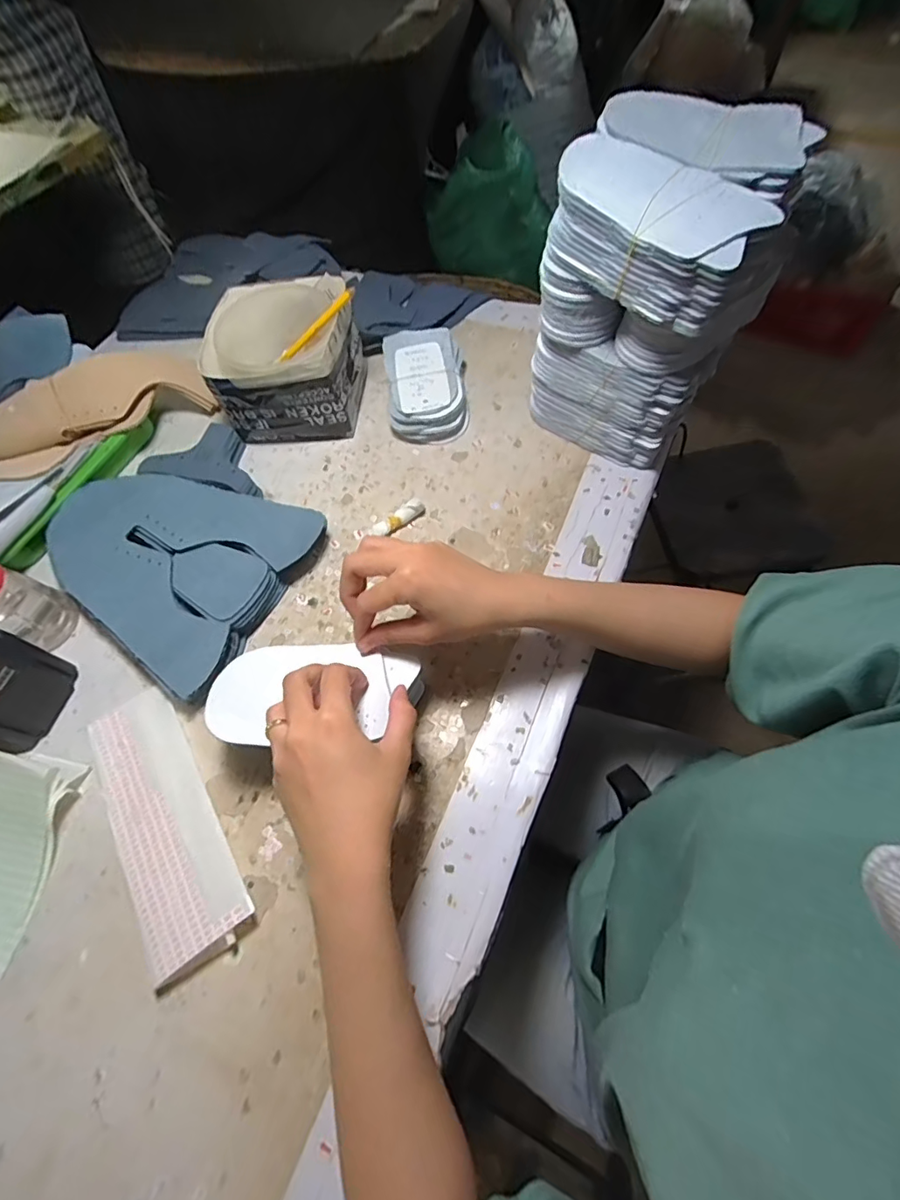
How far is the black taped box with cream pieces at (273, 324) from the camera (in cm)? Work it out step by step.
Opposite edges: (282, 281), (282, 443)
True size ≈ 17.2 cm
Apparent size = 443 − 281 = 162 px
Focal length ≈ 520 px
Distance = focal length × true size / apparent size = 520 × 17.2 / 162 = 55.2 cm
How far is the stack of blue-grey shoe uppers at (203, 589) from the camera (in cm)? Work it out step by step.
Opposite edges: (318, 512), (174, 699)
True size ≈ 22.4 cm
Apparent size = √((318 − 174)² + (699 − 512)²) = 236 px
Distance = focal length × true size / apparent size = 520 × 22.4 / 236 = 49.4 cm
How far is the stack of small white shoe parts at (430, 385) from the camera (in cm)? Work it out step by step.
Opposite edges: (425, 330), (425, 444)
True size ≈ 12.5 cm
Apparent size = 444 − 330 = 114 px
Distance = focal length × true size / apparent size = 520 × 12.5 / 114 = 57.0 cm
